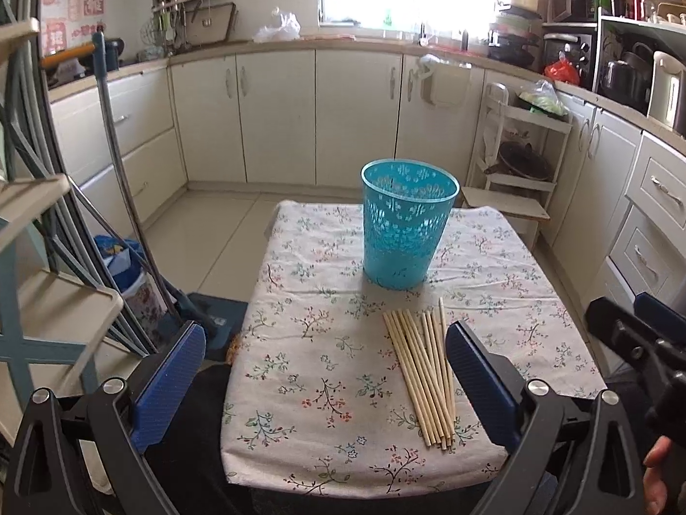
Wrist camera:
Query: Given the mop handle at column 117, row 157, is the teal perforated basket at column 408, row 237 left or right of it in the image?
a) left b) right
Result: b)
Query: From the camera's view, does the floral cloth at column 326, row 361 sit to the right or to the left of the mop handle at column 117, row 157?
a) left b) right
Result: b)
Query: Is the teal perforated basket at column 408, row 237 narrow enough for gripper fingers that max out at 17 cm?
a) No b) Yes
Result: b)
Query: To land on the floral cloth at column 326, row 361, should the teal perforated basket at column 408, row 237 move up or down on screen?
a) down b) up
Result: a)
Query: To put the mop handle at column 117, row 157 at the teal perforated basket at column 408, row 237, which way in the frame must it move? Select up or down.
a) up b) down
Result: b)
